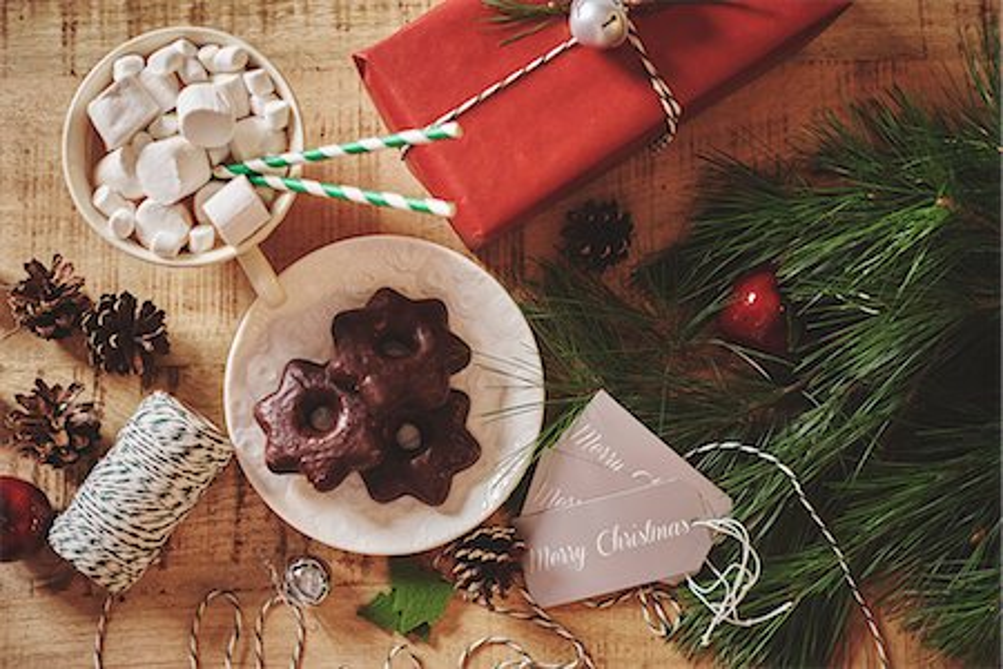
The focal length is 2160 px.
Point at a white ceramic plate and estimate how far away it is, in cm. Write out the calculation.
Position in the image: (482, 380)
Endpoints: (306, 257), (478, 522)
Size in pixels = sqrt((478 - 306)**2 + (522 - 257)**2) = 316 px
Actual size ~ 16.6 cm
Depth = focal length * actual size / size in pixels = 2160 * 16.6 / 316 = 113.5 cm
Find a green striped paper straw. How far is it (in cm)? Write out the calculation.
Position in the image: (344, 150)
Endpoints: (215, 172), (460, 130)
Size in pixels = sqrt((460 - 215)**2 + (172 - 130)**2) = 249 px
Actual size ~ 12.2 cm
Depth = focal length * actual size / size in pixels = 2160 * 12.2 / 249 = 105.8 cm
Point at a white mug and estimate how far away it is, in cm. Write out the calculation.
Position in the image: (92, 152)
Endpoints: (92, 70), (284, 297)
Size in pixels = sqrt((284 - 92)**2 + (297 - 70)**2) = 297 px
Actual size ~ 15.0 cm
Depth = focal length * actual size / size in pixels = 2160 * 15.0 / 297 = 109.1 cm
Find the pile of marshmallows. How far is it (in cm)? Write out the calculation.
Position in the image: (186, 146)
Endpoints: (157, 253), (212, 45)
Size in pixels = sqrt((212 - 157)**2 + (253 - 45)**2) = 215 px
Actual size ~ 10.8 cm
Depth = focal length * actual size / size in pixels = 2160 * 10.8 / 215 = 108.5 cm
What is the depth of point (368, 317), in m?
1.129
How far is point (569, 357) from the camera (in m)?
1.150
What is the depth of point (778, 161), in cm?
116.4
